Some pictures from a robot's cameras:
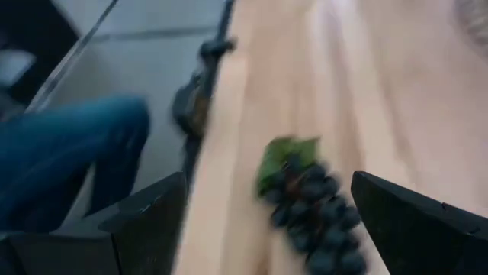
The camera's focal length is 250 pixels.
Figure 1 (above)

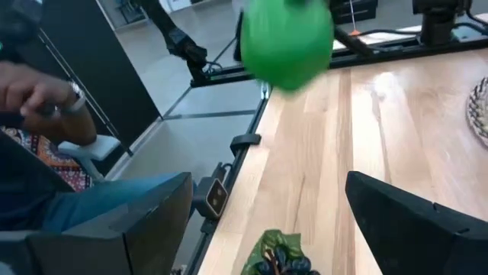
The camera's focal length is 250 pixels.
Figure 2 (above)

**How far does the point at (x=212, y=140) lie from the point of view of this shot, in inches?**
Approx. 78.3in.

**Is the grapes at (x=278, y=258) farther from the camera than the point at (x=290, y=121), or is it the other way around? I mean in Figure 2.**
The point at (x=290, y=121).

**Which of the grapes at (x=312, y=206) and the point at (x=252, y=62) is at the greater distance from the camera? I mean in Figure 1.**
The point at (x=252, y=62).

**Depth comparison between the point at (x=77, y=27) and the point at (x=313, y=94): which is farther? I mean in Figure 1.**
The point at (x=77, y=27).

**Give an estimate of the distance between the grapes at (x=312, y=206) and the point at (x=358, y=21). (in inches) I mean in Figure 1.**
Approx. 12.7in.

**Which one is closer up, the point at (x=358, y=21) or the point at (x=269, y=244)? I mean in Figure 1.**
The point at (x=269, y=244).

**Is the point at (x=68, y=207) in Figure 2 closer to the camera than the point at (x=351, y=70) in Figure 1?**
No.

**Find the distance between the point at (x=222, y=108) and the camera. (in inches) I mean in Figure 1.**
Approx. 13.0in.

